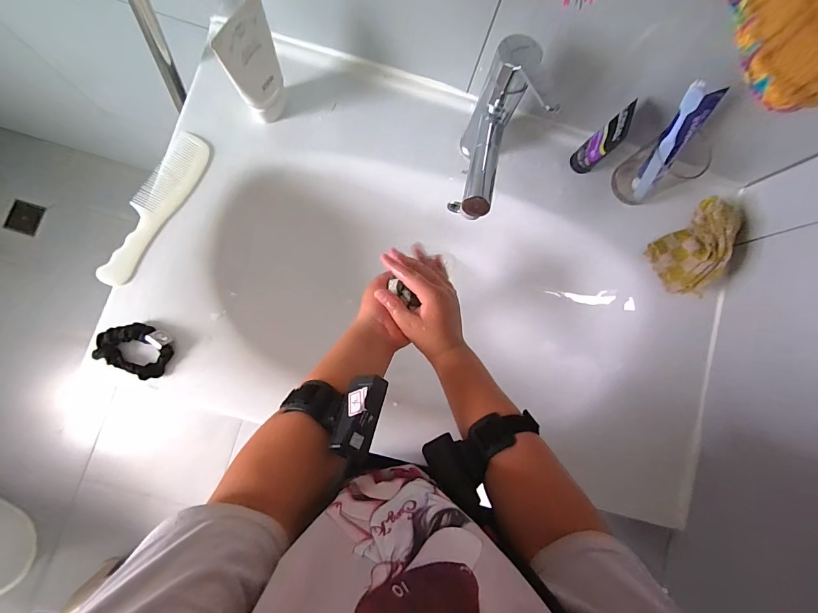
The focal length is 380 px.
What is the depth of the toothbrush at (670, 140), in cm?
45.8
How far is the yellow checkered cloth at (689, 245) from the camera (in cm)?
52.1
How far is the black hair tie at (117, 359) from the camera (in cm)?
45.2
